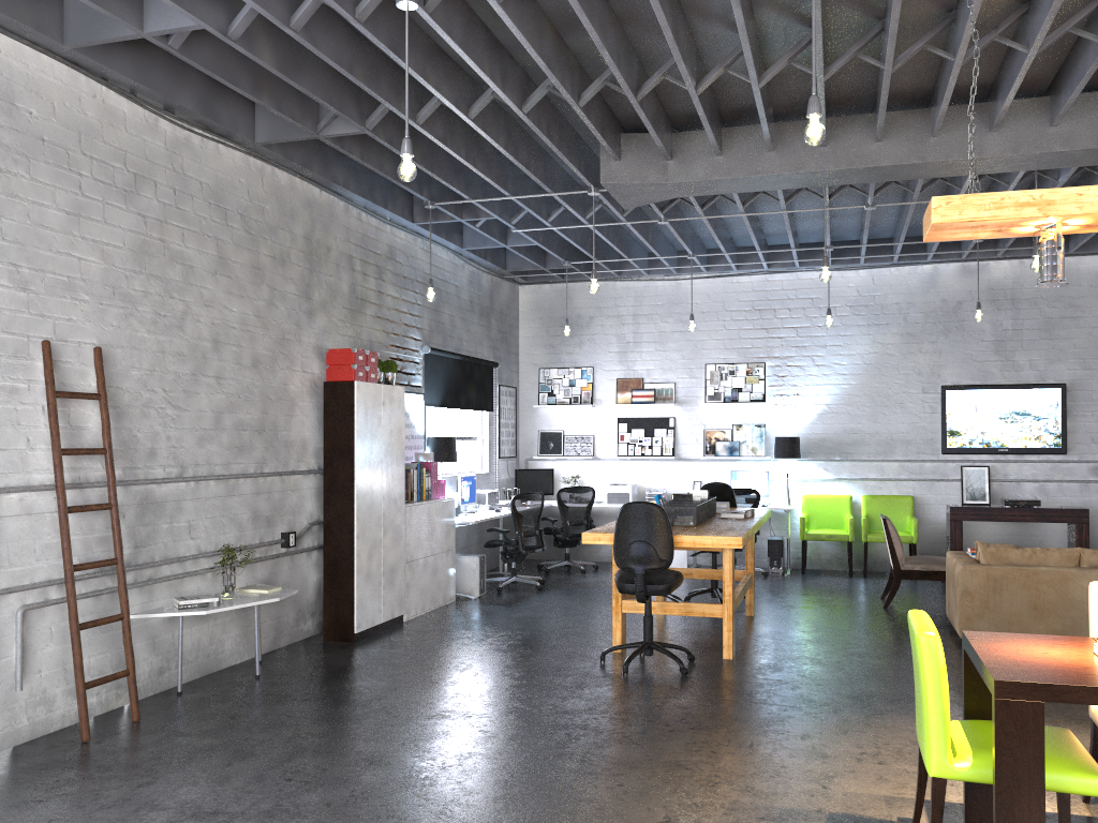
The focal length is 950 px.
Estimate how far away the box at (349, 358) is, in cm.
759.2
